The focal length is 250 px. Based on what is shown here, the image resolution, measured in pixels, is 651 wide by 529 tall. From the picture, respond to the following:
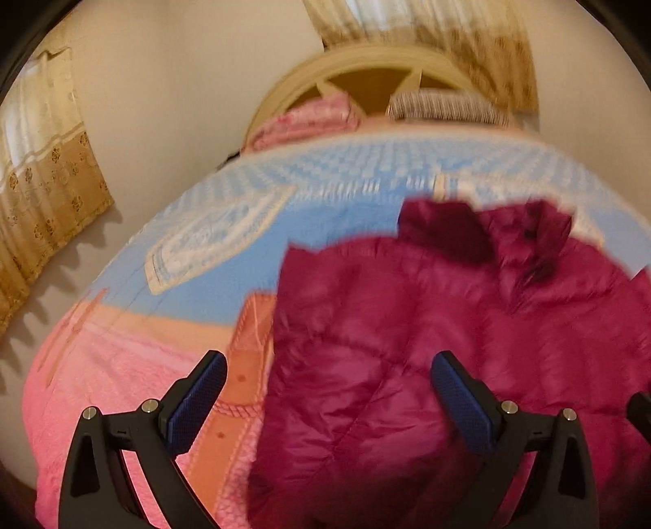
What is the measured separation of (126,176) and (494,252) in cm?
173.0

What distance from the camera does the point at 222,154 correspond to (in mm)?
1607

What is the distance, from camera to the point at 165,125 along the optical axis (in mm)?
1256

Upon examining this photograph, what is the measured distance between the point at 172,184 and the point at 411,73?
5.573 feet

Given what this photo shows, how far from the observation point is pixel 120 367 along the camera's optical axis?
20.9 centimetres

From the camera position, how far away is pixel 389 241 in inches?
8.98

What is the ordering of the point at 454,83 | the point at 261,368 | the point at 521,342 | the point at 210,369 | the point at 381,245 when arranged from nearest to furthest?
the point at 210,369 → the point at 521,342 → the point at 261,368 → the point at 381,245 → the point at 454,83

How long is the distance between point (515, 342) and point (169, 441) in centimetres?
18.1

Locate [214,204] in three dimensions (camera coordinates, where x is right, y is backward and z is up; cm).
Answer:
(-28.1, -56.4, 19.0)

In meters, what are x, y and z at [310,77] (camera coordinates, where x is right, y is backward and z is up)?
(-0.099, -1.134, 1.203)

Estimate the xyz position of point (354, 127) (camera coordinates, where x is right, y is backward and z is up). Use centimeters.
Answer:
(12.7, -99.6, 70.3)

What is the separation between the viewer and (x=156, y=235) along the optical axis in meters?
0.524

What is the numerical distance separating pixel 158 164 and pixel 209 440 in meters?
1.797

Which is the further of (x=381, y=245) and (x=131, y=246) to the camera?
(x=131, y=246)

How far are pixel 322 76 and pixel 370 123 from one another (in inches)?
18.10

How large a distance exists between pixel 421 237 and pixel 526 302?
4.61 inches

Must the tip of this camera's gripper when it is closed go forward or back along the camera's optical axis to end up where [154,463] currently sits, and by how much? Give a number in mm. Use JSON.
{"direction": "back", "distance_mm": 94}

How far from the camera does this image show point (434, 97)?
902 mm

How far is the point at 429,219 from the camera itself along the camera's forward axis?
0.699 feet

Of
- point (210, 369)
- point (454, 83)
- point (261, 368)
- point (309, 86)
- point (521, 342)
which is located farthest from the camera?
point (309, 86)

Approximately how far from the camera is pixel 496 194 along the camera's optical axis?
328 millimetres

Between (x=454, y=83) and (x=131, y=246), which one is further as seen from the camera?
(x=454, y=83)

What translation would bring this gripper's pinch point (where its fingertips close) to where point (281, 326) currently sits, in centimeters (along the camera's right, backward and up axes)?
(-2.9, -2.9, 0.5)

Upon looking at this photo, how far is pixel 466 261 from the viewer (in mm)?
193

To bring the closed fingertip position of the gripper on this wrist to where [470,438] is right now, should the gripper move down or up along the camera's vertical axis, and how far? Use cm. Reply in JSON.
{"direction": "down", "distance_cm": 1.9}

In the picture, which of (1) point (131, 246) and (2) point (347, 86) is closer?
(1) point (131, 246)

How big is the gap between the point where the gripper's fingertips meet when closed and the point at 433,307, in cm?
7.3
